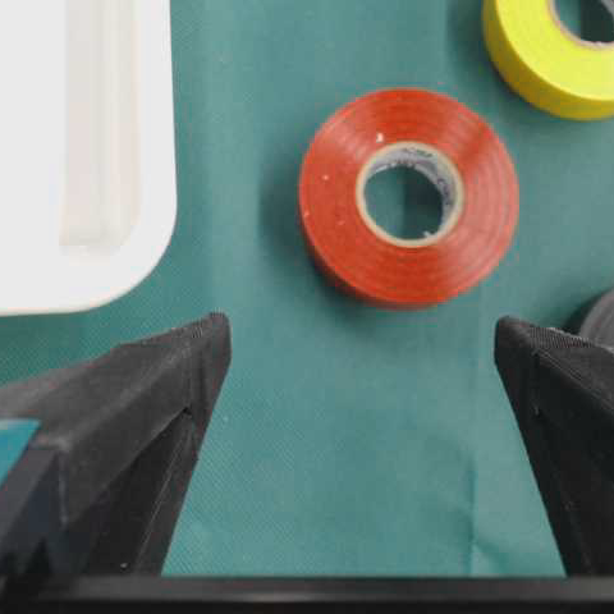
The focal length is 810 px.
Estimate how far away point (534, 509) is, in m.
0.276
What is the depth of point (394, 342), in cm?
28.0
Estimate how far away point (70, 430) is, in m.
0.101
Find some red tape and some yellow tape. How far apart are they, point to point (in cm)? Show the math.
Red tape: pixel (420, 128), depth ≈ 27.4 cm
Yellow tape: pixel (573, 77), depth ≈ 28.4 cm
Offset across the image ≈ 5.8 cm
Depth offset = 28.4 - 27.4 = 1.0 cm
Straight-line distance = sqrt(offset across the image^2 + depth offset^2) = sqrt(5.8^2 + 1.0^2) = 5.9 cm
